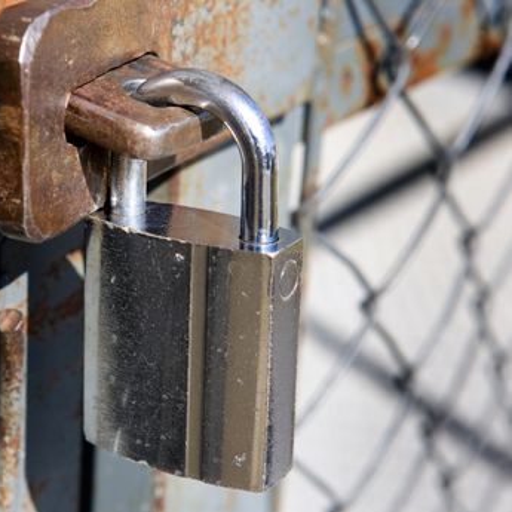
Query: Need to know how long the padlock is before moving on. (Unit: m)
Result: 0.09m.
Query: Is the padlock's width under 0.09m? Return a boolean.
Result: True
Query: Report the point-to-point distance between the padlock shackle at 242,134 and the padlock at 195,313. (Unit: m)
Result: 0.04m.
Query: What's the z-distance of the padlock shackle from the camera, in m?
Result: 0.44m.
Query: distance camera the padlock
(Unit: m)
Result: 0.44m.
